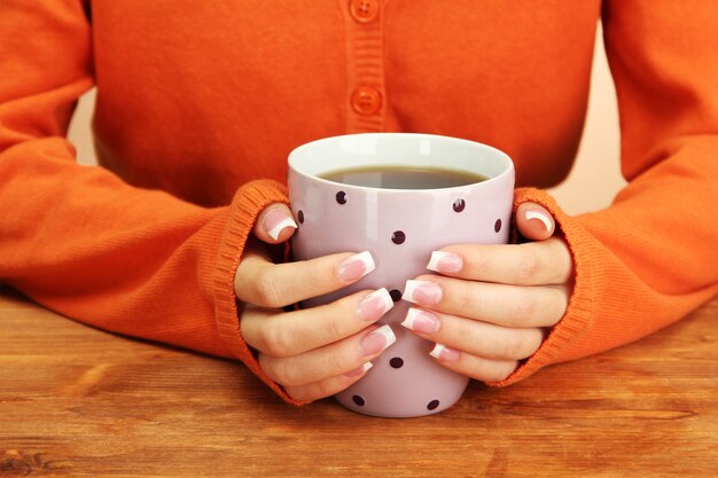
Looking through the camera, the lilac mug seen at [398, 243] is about 524 millimeters away.
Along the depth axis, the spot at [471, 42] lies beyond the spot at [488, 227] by 246 millimeters.
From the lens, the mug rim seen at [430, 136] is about 598 millimeters away.
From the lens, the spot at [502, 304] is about 544 millimeters away.
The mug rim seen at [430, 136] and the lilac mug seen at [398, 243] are 91 millimeters apart.
